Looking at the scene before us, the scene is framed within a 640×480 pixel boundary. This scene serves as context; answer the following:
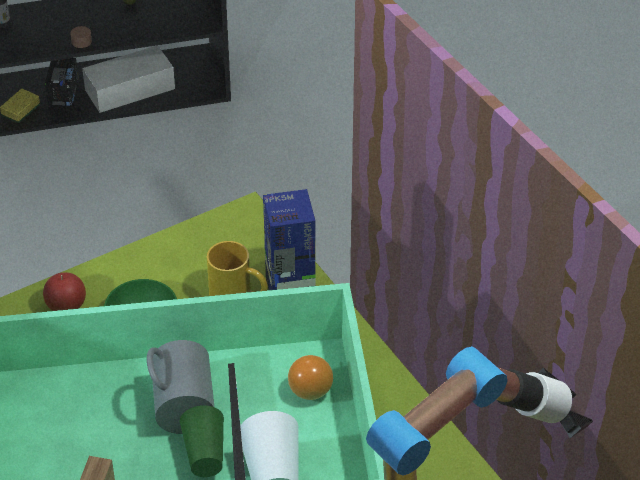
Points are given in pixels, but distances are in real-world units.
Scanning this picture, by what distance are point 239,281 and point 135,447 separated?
0.337 m

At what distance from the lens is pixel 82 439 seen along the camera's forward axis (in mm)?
2607

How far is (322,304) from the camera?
2691 mm

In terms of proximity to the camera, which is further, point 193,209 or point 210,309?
point 193,209

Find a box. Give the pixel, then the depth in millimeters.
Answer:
(289, 240), 2698 millimeters

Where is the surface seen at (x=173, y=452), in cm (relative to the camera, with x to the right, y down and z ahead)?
(-22.5, 32.6, 258.9)

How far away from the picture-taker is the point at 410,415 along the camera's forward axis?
2147 millimetres

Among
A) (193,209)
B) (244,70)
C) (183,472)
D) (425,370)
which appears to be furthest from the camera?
(244,70)

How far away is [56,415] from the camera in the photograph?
2.640 meters

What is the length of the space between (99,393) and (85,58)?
2.215 meters

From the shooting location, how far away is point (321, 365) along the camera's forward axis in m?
2.625

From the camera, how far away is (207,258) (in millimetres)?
2756

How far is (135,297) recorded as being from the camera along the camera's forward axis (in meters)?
2.806

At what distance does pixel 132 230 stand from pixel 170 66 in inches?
21.68

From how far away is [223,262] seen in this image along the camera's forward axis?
2.814 meters

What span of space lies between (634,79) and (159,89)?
1311mm

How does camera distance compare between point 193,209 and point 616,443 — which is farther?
point 193,209

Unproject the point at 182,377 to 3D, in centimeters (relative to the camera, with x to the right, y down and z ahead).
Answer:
(-21.0, 21.0, 257.5)
